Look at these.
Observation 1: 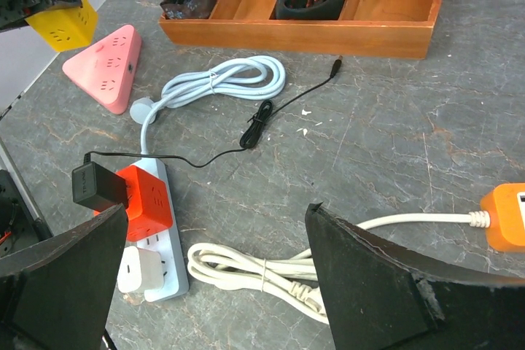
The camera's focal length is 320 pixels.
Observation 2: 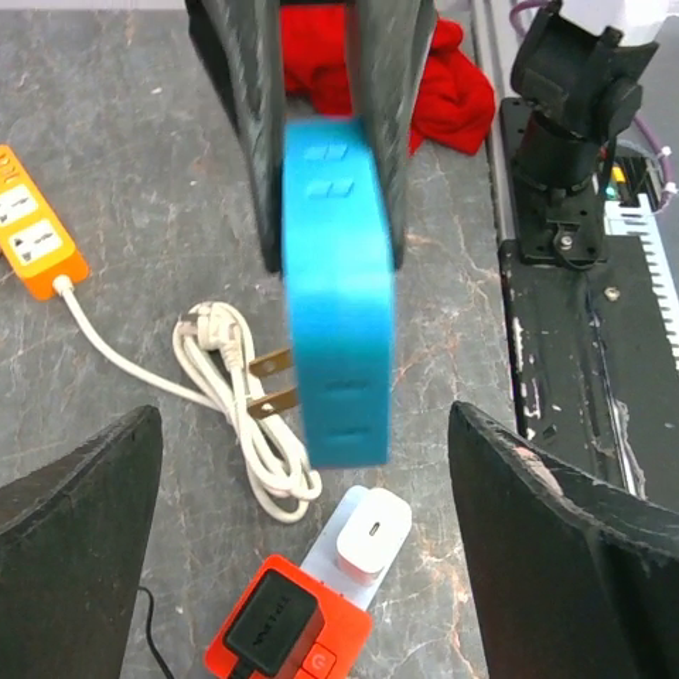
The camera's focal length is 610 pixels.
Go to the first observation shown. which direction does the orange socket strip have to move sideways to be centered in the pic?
right
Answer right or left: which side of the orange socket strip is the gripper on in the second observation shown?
right
